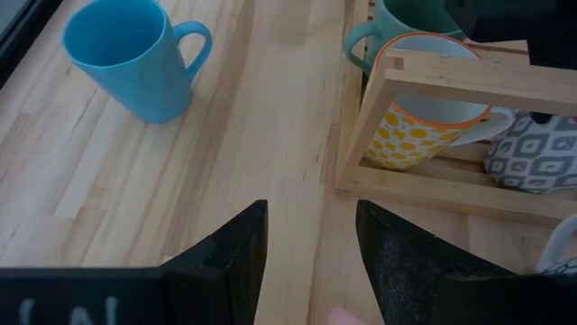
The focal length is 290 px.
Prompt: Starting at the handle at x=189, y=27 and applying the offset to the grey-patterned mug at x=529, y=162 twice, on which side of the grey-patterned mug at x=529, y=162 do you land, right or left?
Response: right

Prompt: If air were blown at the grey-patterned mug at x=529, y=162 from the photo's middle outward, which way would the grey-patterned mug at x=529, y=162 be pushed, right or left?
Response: right

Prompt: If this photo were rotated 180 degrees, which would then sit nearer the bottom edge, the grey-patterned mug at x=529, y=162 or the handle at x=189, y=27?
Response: the handle

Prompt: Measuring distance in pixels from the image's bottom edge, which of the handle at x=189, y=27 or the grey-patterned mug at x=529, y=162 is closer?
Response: the grey-patterned mug

